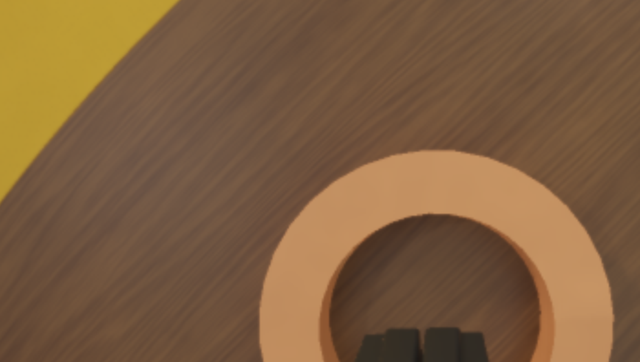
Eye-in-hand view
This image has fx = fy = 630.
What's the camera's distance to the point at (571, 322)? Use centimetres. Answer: Somewhere near 18.6 cm.
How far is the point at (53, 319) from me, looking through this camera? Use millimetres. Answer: The point at (53, 319) sits about 240 mm away.
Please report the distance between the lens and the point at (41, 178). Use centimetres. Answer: Roughly 24.4 cm from the viewpoint.
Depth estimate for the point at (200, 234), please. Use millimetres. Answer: I'd say 231 mm.
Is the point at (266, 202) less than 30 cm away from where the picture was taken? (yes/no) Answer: yes
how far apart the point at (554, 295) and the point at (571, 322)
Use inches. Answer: Around 0.4 in.
